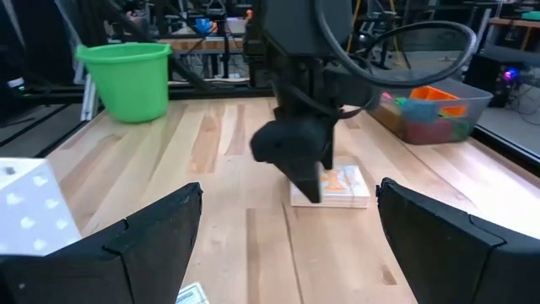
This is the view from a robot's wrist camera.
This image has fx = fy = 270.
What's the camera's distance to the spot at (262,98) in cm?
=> The depth is 67.8 cm.
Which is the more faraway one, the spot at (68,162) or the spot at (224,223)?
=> The more distant is the spot at (68,162).
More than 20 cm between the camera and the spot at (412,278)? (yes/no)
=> No
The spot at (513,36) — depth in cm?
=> The camera is 295.0 cm from the spot at (513,36).
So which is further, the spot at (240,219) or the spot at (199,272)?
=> The spot at (240,219) is further away.
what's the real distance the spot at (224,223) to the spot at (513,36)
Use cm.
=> I get 400.5 cm.
